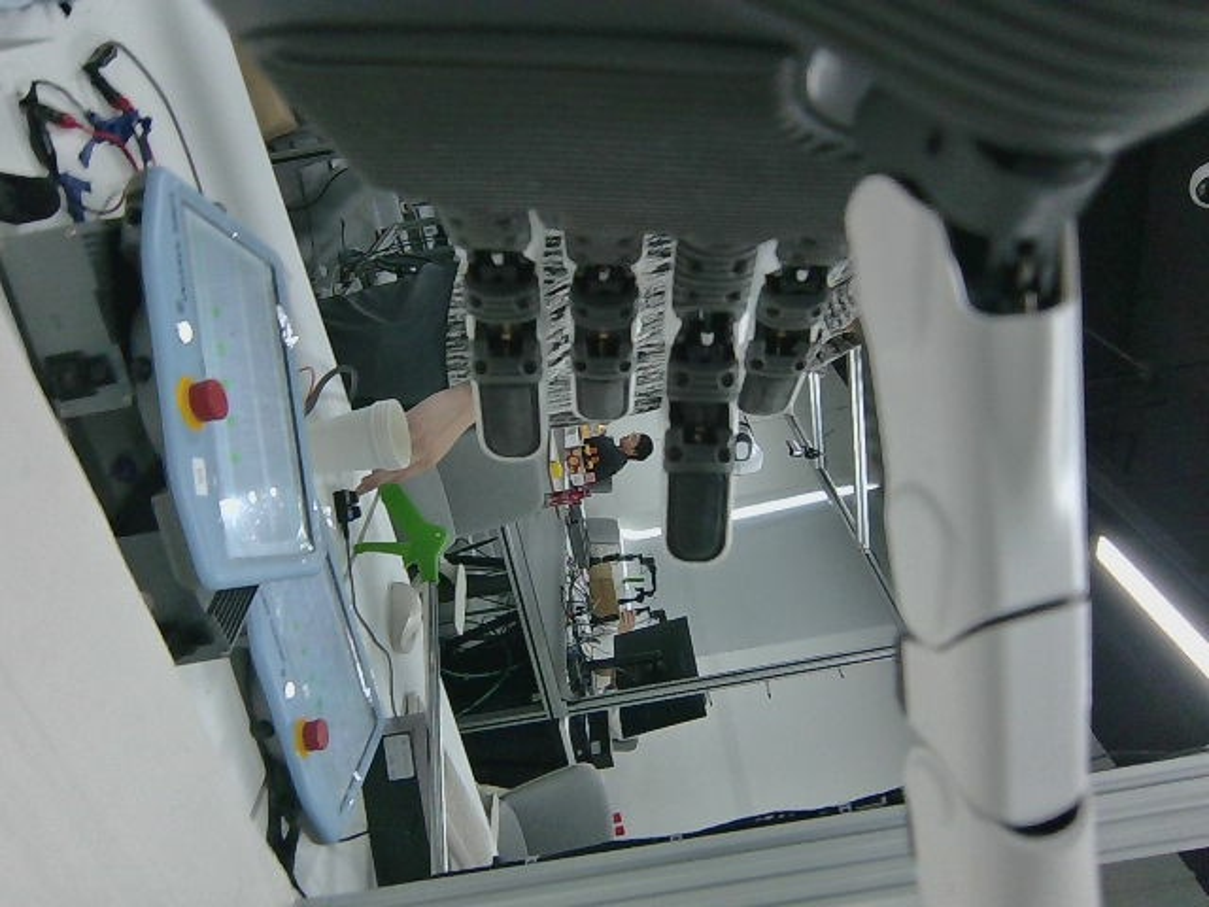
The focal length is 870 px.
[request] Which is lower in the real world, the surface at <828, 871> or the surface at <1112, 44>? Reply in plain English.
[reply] It's the surface at <1112, 44>.
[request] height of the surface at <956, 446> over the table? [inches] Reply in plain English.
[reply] It's 13.3 inches up.
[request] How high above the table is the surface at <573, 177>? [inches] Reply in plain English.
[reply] It's 12.0 inches up.
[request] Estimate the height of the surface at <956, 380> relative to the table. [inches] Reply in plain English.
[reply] It's 13.3 inches up.
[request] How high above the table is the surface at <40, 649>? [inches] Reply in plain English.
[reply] It's 0.0 inches up.
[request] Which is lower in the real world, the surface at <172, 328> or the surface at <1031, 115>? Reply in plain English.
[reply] It's the surface at <172, 328>.
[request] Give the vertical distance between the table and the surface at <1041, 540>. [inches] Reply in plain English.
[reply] It's 13.6 inches up.
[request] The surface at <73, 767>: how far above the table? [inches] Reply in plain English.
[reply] Its height is 0.0 inches.
